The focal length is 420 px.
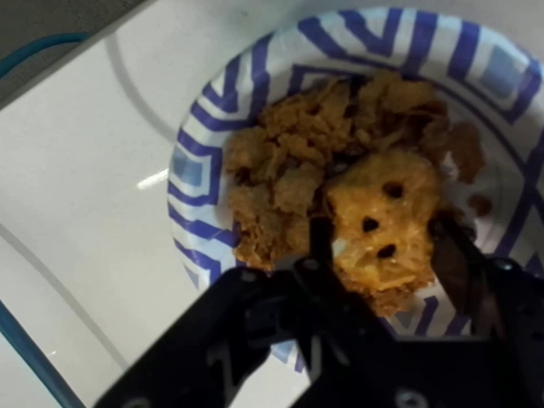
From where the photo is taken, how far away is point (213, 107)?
133 mm

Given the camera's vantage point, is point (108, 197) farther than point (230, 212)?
Yes

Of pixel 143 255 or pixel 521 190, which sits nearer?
pixel 521 190

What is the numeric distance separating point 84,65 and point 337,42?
122mm

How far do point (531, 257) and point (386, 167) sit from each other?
0.201 ft

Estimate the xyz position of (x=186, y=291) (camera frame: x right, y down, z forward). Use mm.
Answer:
(-47, 49, 235)

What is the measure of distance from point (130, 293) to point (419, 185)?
7.04 inches

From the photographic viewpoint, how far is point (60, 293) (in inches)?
10.47

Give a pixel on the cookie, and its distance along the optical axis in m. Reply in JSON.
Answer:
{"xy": [383, 212], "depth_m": 0.153}

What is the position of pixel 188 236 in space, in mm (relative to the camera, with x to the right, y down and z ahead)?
(-32, 12, 162)

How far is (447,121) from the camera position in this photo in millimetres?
144

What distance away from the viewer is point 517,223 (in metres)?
0.150

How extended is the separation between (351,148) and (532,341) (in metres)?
0.086

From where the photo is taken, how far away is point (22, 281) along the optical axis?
270mm

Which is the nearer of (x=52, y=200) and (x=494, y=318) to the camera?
(x=494, y=318)

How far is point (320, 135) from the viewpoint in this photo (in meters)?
0.146

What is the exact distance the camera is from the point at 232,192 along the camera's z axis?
6.35 inches

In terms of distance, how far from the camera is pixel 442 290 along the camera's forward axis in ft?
0.576
